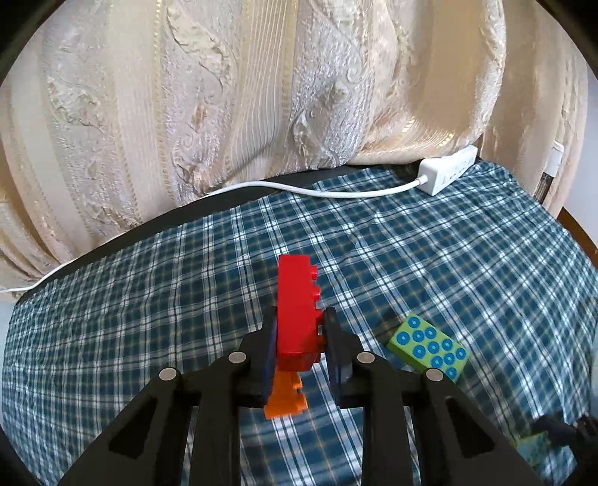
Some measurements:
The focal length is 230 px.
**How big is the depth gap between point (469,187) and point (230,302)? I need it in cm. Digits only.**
8.2

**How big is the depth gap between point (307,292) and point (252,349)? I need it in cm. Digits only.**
3.5

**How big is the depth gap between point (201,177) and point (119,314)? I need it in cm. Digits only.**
9.1

